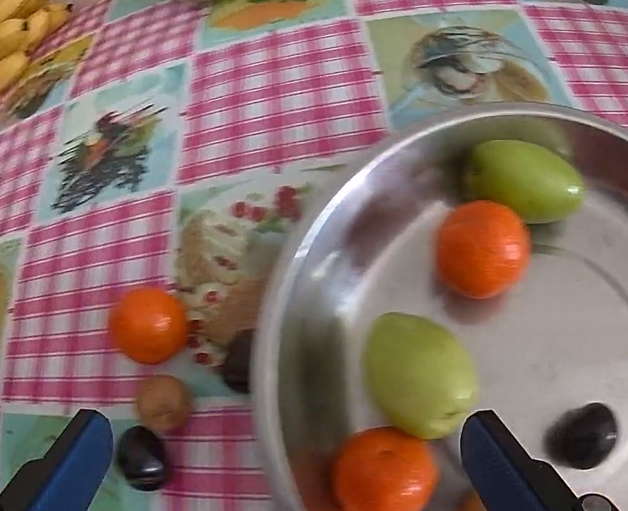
The spot at (x=445, y=7) sits two hundred seventy-three millimetres from the camera.
The spot at (x=339, y=71) sits two hundred sixty-three millimetres from the camera.
The spot at (x=141, y=233) sits two hundred thirty-nine millimetres from the camera.
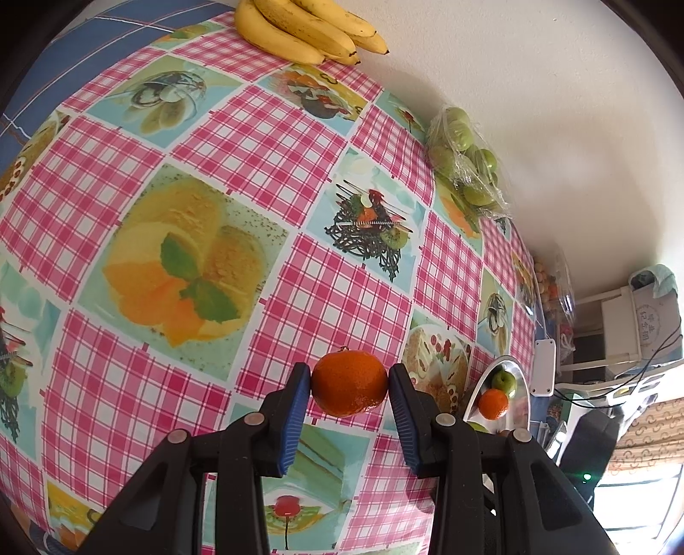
The spot at (x=368, y=213) sits two hundred thirty-eight millimetres from the camera.
The spot at (x=259, y=169) sits one hundred eighty-two millimetres from the camera.
The spot at (x=134, y=300) sits one hundred twenty-one millimetres from the camera.
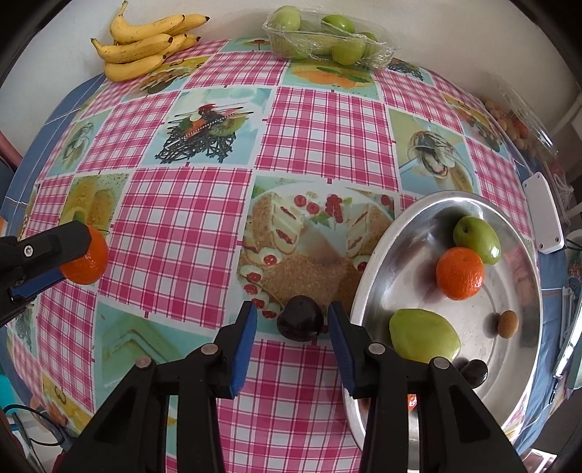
The spot at (x=385, y=105) sits two hundred three millimetres from the camera.
The spot at (x=184, y=124) sits one hundred eighty-eight millimetres from the camera.
The spot at (x=140, y=124) sits one hundred ninety-one millimetres from the camera.
